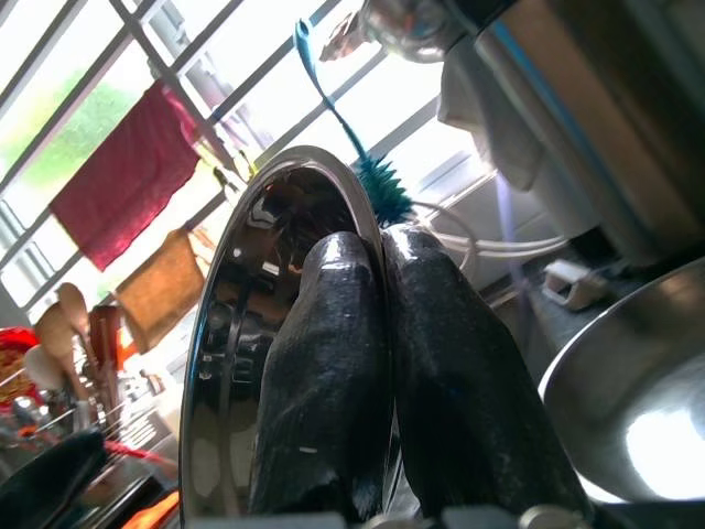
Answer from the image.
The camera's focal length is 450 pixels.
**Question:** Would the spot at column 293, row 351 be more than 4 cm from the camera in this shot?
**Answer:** yep

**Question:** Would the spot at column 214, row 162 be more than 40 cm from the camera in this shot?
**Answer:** yep

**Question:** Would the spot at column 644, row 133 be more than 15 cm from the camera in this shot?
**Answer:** yep

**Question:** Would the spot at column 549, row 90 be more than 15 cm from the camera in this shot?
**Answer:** yep

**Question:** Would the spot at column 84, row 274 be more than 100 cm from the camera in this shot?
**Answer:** nope

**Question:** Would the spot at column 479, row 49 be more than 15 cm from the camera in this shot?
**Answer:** yep

